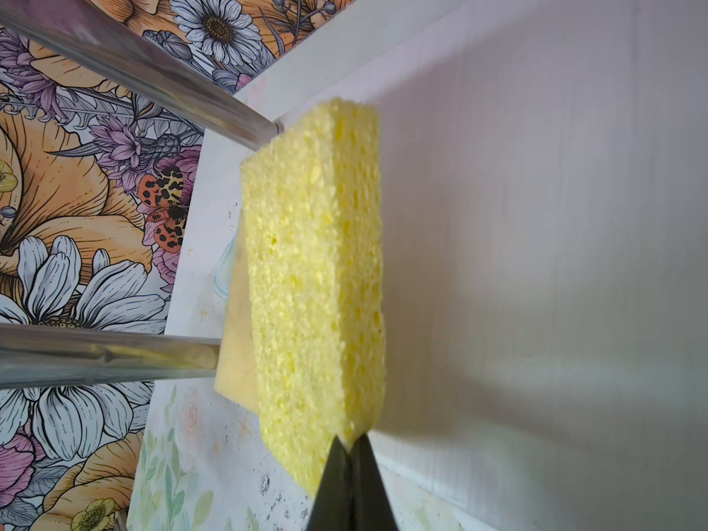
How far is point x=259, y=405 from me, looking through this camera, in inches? 5.3 inches from the camera.
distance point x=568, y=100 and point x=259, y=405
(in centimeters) About 16.3 centimeters, straight-line.
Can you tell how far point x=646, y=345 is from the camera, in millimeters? Somewhere near 80 millimeters.
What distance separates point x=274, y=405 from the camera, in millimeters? It's roughly 122 millimeters from the lens.
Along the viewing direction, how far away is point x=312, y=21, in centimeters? Roughly 39.1 centimeters from the viewpoint.
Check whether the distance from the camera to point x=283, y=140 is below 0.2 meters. yes
